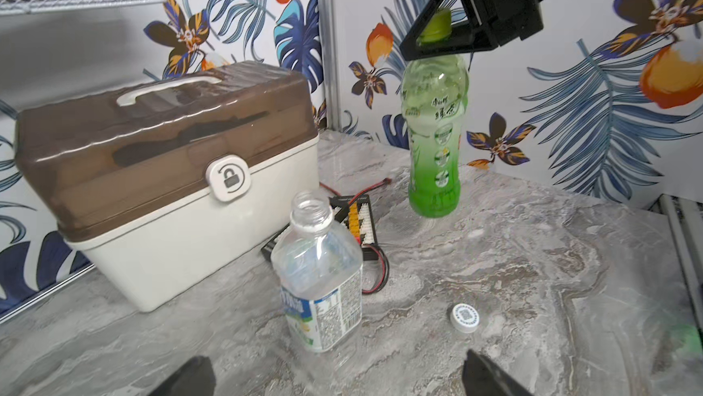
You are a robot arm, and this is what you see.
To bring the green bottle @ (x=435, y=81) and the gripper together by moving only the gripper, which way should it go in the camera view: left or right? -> right
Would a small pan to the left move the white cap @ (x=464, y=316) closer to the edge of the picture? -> yes
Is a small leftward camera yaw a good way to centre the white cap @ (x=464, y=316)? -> no
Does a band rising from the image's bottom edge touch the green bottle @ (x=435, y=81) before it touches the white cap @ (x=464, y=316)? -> no
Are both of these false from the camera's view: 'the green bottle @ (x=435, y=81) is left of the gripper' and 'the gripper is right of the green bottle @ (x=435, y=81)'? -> yes
